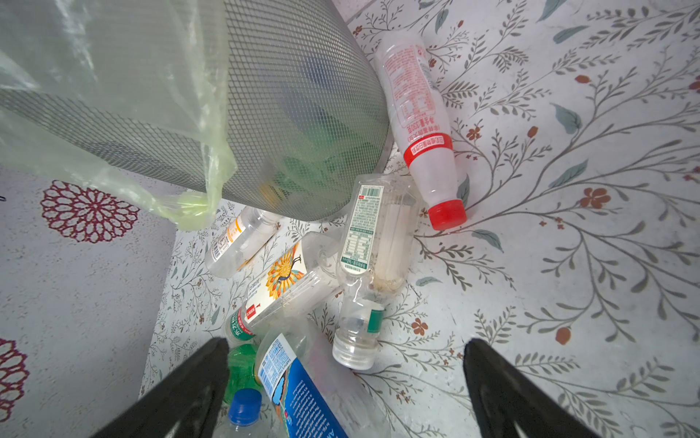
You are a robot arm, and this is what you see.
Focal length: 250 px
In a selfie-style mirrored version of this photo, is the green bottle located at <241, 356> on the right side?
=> Yes
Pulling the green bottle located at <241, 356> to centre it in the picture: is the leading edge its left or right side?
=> Right
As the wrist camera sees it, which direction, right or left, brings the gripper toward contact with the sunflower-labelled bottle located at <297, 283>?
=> Left
